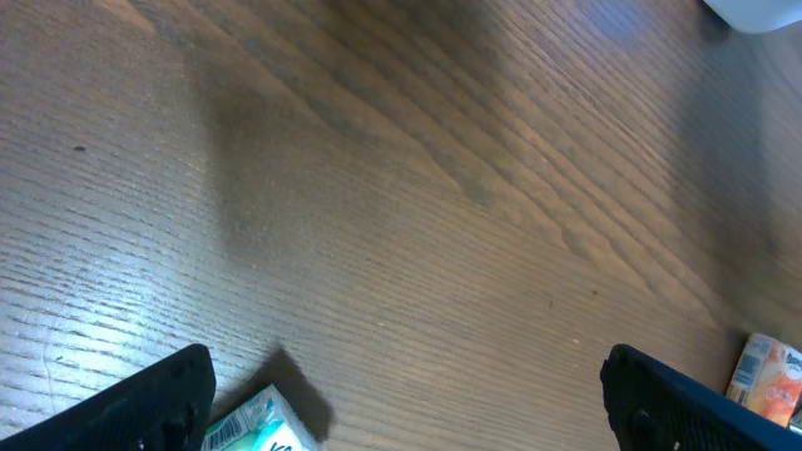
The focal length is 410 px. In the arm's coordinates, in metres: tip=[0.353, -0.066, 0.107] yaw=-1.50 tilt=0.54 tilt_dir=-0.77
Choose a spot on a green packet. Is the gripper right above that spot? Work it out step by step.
Green packet: at (263, 426)
Where the gripper would land: (304, 268)
Error right in the image ≈ -0.023 m
Error up in the image ≈ -0.062 m
Image right, in the arm's axes = (cos(yaw), sin(yaw)) = (cos(-1.50), sin(-1.50)) = (0.071, -0.997)
Image up, in the arm's axes = (-sin(yaw), cos(yaw)) = (0.997, 0.071)
Move = error right × image right + error up × image up = -0.023 × (0.071, -0.997) + (-0.062) × (0.997, 0.071) = (-0.063, 0.019) m
Target = tip + move = (0.353, -0.066) + (-0.063, 0.019) = (0.290, -0.047) m
Length of the move = √((-0.063)² + 0.019²) = 0.066 m
Lined up (within 0.02 m)? 0.066 ≥ 0.02, so no
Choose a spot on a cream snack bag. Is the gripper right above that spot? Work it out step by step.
Cream snack bag: at (765, 388)
Where the gripper would land: (304, 268)
Error right in the image ≈ 0.372 m
Error up in the image ≈ -0.125 m
Image right, in the arm's axes = (cos(yaw), sin(yaw)) = (cos(-1.50), sin(-1.50)) = (0.071, -0.997)
Image up, in the arm's axes = (-sin(yaw), cos(yaw)) = (0.997, 0.071)
Move = error right × image right + error up × image up = 0.372 × (0.071, -0.997) + (-0.125) × (0.997, 0.071) = (-0.098, -0.380) m
Target = tip + move = (0.353, -0.066) + (-0.098, -0.380) = (0.255, -0.446) m
Length of the move = √((-0.098)² + (-0.380)²) = 0.392 m
Lined up (within 0.02 m)? 0.392 ≥ 0.02, so no
